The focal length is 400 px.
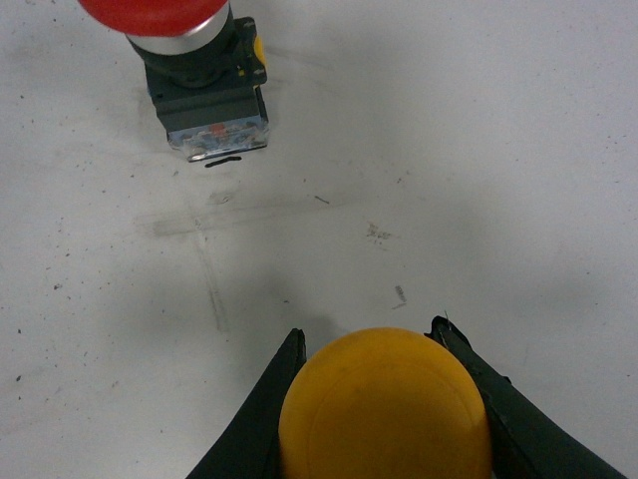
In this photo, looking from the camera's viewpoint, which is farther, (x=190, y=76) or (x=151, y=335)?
(x=151, y=335)

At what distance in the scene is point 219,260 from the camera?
149 mm

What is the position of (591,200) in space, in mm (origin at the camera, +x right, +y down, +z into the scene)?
(110, -18, 160)

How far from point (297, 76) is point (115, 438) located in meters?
0.154

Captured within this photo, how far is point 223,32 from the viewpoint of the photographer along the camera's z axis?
103 millimetres

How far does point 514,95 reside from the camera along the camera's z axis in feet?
0.553

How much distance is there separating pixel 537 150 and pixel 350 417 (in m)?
0.146

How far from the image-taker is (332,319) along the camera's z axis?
146mm

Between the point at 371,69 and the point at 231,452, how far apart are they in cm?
15.5

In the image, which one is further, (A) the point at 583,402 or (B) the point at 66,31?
(B) the point at 66,31

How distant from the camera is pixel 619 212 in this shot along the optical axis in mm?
159

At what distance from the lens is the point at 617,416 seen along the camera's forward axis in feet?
0.466

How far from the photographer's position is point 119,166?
156 millimetres

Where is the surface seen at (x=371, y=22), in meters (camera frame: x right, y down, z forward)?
(0.023, -0.098, 0.174)

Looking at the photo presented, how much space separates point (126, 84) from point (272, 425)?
15.5 centimetres

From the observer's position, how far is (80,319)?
14.3 cm

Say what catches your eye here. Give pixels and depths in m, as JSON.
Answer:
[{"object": "yellow button", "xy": [385, 405], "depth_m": 0.066}]

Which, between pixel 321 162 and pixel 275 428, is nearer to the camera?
pixel 275 428
